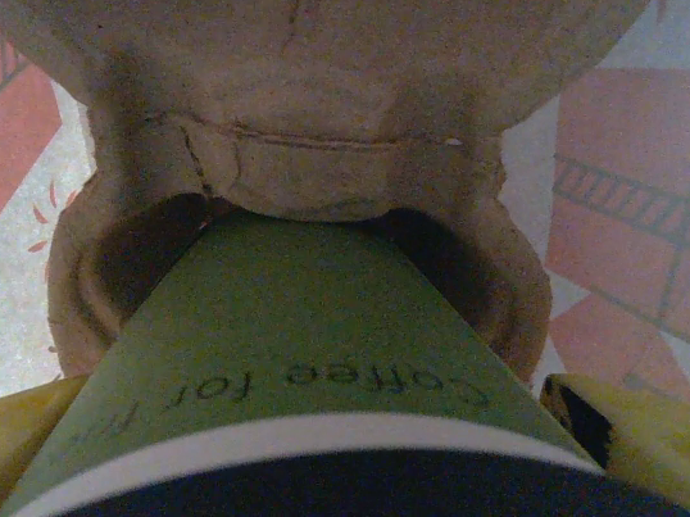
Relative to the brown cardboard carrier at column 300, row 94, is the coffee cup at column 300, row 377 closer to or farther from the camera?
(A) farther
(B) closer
B

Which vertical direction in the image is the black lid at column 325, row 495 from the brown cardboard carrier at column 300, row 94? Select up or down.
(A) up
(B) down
B

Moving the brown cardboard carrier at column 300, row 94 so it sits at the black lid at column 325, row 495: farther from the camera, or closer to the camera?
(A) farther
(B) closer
B

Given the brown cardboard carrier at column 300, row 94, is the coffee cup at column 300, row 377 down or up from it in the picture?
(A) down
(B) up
A

